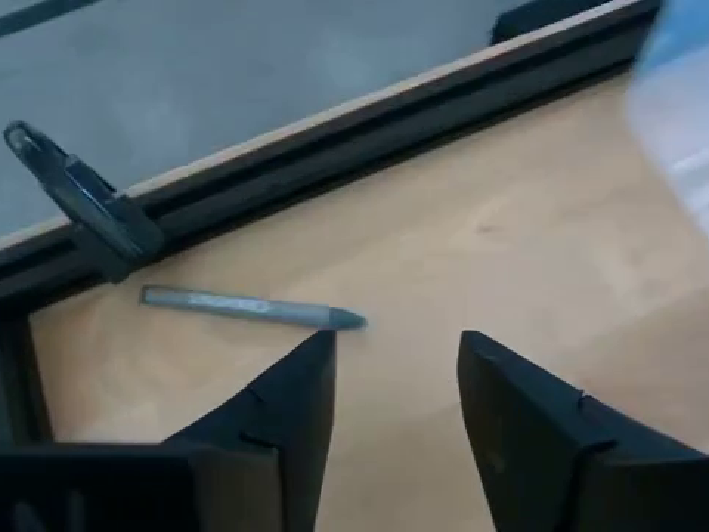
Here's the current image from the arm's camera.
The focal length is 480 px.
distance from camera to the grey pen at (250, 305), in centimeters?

about 18.9 cm

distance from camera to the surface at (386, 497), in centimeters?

about 17.0 cm

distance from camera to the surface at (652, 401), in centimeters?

about 17.6 cm

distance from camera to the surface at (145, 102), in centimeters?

about 122.6 cm

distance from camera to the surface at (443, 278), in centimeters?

about 19.3 cm

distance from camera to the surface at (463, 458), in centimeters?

about 17.3 cm

